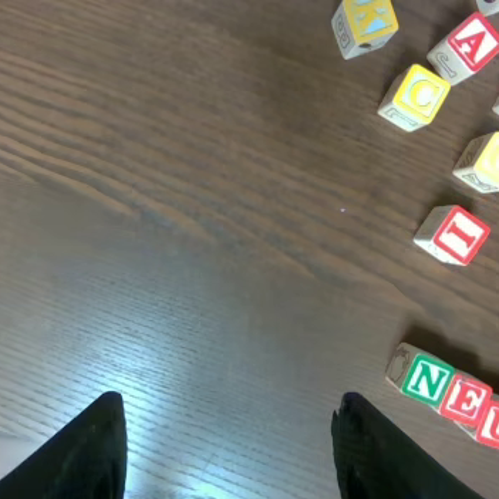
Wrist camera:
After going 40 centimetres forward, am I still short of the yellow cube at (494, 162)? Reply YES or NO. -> NO
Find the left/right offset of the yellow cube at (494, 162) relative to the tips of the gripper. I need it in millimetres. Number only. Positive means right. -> +177
